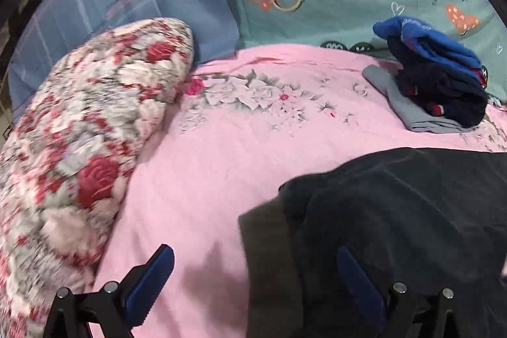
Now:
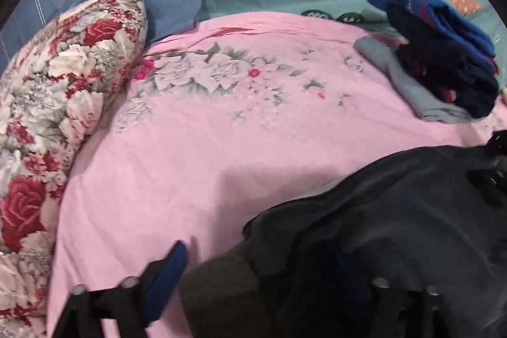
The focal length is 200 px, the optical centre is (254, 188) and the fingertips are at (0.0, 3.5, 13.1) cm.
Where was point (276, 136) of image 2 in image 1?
[300, 142]
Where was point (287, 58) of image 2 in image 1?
[308, 85]
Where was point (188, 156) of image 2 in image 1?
[239, 152]
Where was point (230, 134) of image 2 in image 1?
[268, 140]
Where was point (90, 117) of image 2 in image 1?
[155, 120]
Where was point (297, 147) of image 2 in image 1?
[314, 151]
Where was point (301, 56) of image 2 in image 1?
[320, 84]
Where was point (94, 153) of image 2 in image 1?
[157, 147]
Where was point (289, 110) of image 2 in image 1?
[309, 125]
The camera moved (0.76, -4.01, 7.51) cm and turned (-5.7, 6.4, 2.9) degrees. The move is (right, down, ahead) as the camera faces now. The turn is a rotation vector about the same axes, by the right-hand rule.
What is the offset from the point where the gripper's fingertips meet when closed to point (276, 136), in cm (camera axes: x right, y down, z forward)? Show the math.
In image 1: (300, 142)
Lens distortion: too large to triangulate
Depth by eye ~ 16.7 cm
Right of the camera ~ 1.9 cm
Down from the camera ~ -4.5 cm
From the fingertips = (right, down, depth) - fingertips = (1.9, -4.5, 16.7) - (0.0, 3.5, 13.1) = (1.9, -8.0, 3.6) cm
Between the fingers? no
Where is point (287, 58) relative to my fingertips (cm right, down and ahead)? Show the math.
In image 1: (308, 85)
Lens distortion: too large to triangulate
Depth by eye ~ 23.7 cm
Right of the camera ~ 4.7 cm
Down from the camera ~ -18.4 cm
From the fingertips = (right, down, depth) - fingertips = (4.7, -18.4, 23.7) - (0.0, 3.5, 13.1) = (4.7, -21.9, 10.6) cm
Between the fingers? no
